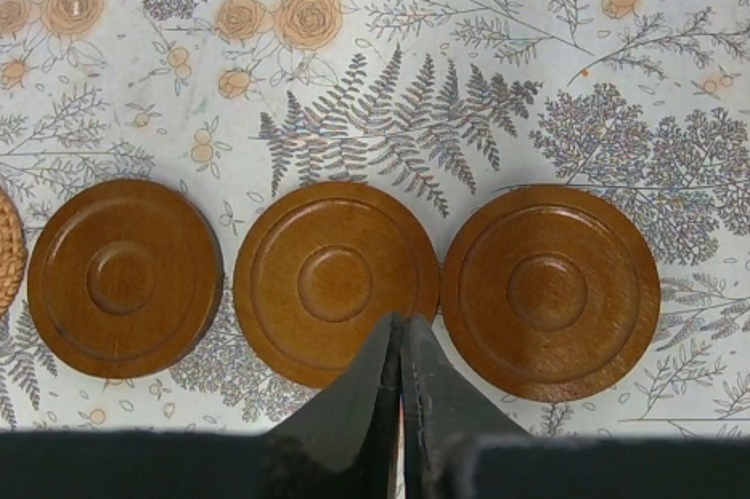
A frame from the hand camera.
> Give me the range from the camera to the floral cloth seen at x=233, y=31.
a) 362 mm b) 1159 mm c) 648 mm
a
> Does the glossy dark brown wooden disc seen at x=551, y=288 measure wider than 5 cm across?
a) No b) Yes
b
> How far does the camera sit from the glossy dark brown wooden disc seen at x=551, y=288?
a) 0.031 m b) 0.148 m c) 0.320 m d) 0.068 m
c
